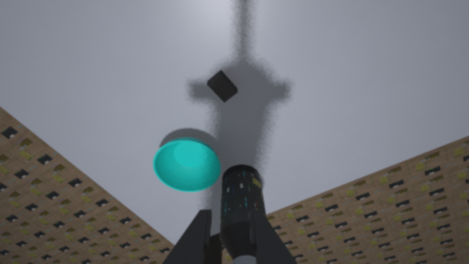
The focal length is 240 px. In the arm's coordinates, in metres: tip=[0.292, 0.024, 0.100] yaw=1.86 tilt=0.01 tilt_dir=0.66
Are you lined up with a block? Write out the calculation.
Block: at (222, 86)
Spot straight below the gripper: (230, 88)
Offset right in the image ≈ -0.010 m
Offset up in the image ≈ 0.003 m
Image right, in the arm's axes = (cos(yaw), sin(yaw)) = (cos(1.86), sin(1.86)) = (-0.285, 0.958)
Image up, in the arm's axes = (-sin(yaw), cos(yaw)) = (-0.958, -0.285)
Move = offset right × image right + offset up × image up = -0.010 × (-0.285, 0.958) + 0.003 × (-0.958, -0.285) = (0.000, -0.010) m
New position = tip + move = (0.292, 0.024) + (0.000, -0.010) = (0.292, 0.014) m
Distance to move = √(0.000² + (-0.010)²) = 0.010 m
Lined up (within 0.02 m)? 0.010 < 0.02, so yes
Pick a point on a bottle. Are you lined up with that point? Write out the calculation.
Bottle: at (236, 210)
Spot straight below the gripper: (230, 88)
Offset right in the image ≈ 0.008 m
Offset up in the image ≈ -0.131 m
Image right, in the arm's axes = (cos(yaw), sin(yaw)) = (cos(1.86), sin(1.86)) = (-0.285, 0.958)
Image up, in the arm's axes = (-sin(yaw), cos(yaw)) = (-0.958, -0.285)
Move = offset right × image right + offset up × image up = 0.008 × (-0.285, 0.958) + (-0.131) × (-0.958, -0.285) = (0.123, 0.045) m
New position = tip + move = (0.292, 0.024) + (0.123, 0.045) = (0.415, 0.069) m
Distance to move = √(0.123² + 0.045²) = 0.131 m
Lined up (within 0.02 m)? 0.131 ≥ 0.02, so no
